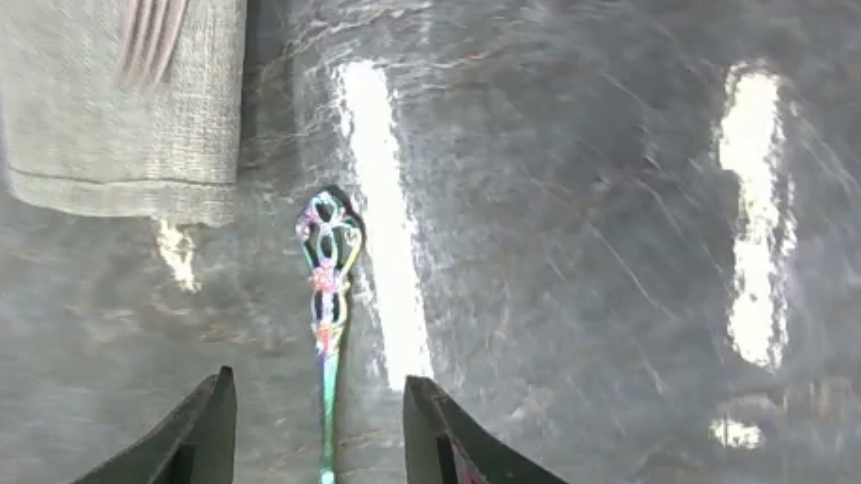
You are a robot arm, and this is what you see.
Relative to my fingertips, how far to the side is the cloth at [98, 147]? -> left 6.3cm
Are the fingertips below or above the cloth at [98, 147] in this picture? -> below
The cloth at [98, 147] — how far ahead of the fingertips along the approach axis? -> approximately 8.7cm
